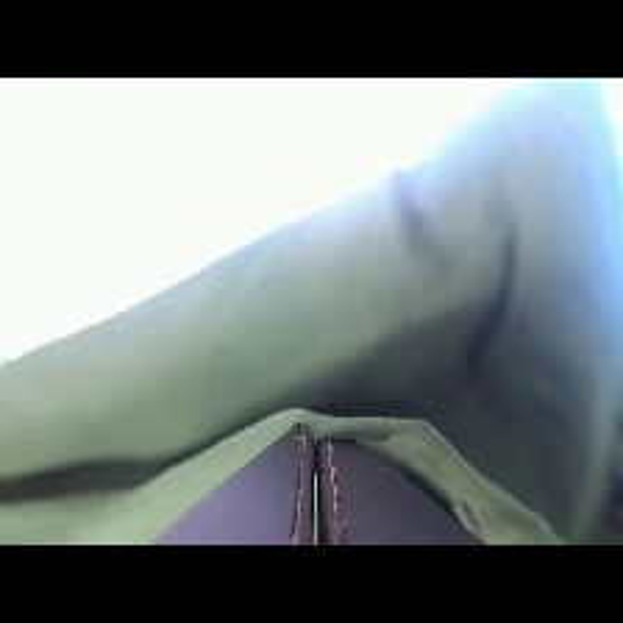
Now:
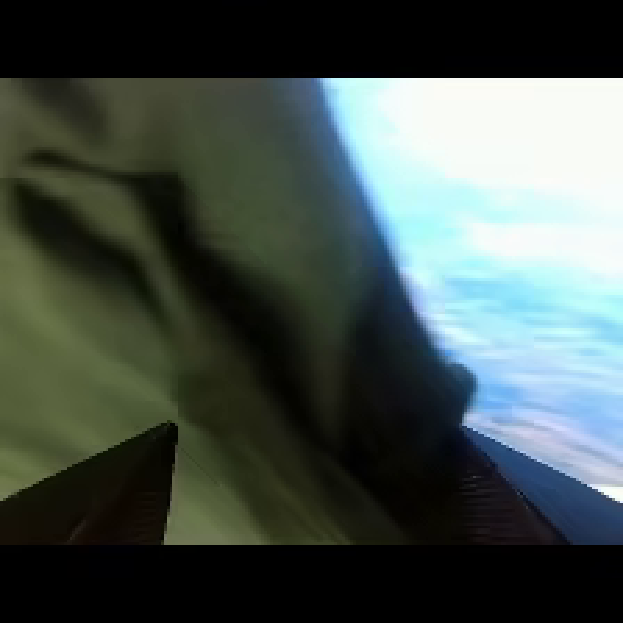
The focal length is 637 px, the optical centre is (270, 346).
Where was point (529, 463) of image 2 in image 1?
on the gripper
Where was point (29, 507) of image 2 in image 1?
on the gripper
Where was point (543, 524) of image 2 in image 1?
on the gripper
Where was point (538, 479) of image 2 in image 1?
on the gripper
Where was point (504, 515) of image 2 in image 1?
on the gripper
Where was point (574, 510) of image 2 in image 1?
on the gripper
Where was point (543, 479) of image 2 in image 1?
on the gripper
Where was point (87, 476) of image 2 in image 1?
on the gripper
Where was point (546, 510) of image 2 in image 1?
on the gripper
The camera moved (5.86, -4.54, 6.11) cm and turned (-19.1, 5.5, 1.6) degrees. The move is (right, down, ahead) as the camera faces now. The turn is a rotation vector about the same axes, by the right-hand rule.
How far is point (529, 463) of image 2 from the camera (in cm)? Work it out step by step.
Same point in image 1: it moves with the camera, so can't triangulate
Depth by eye: about 13.8 cm
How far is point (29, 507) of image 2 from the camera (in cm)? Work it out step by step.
Same point in image 1: it moves with the camera, so can't triangulate
Depth by eye: about 11.4 cm
